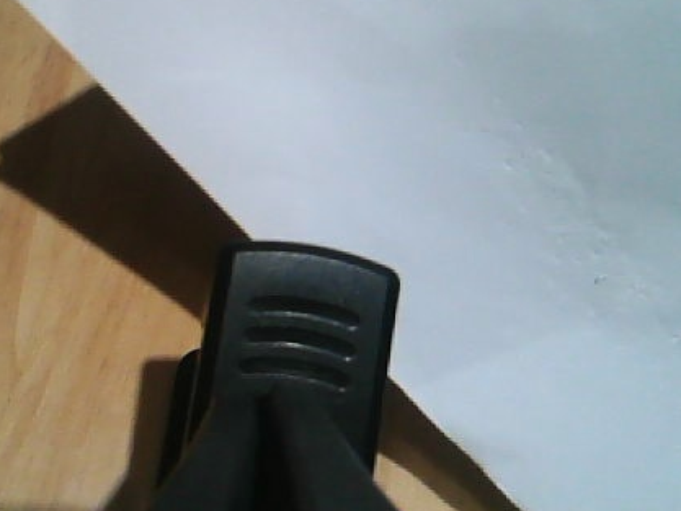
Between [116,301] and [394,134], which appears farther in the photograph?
[116,301]

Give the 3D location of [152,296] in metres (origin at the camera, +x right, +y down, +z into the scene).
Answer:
(-0.051, 0.011, 0.215)

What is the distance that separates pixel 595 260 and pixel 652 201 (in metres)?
0.02

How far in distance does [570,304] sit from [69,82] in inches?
6.13

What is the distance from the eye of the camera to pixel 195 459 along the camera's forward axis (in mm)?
92

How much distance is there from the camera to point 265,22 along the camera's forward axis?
17.8 cm

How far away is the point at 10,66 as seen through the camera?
0.24m

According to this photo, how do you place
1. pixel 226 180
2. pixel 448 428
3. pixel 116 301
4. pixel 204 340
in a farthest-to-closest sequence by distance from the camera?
pixel 116 301
pixel 448 428
pixel 226 180
pixel 204 340

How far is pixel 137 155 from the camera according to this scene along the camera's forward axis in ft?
0.76

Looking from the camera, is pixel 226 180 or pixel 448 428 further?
pixel 448 428

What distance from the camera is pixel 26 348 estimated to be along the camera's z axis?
0.20 metres

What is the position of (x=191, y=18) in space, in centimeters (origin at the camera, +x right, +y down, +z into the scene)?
(-3.2, -5.1, 17.2)

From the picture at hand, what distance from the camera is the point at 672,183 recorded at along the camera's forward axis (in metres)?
0.18

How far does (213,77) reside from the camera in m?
0.17

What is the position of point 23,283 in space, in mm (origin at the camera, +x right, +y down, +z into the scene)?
(-85, 8, 209)

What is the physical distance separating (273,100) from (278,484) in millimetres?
102

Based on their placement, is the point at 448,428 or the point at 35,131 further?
the point at 35,131

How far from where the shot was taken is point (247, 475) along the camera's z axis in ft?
0.30

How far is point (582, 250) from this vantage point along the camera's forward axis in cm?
18.5

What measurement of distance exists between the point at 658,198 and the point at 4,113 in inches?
6.89

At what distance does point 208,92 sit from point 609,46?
3.32 inches

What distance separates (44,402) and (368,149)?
0.334 feet

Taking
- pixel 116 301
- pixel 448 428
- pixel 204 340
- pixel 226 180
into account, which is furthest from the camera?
pixel 116 301
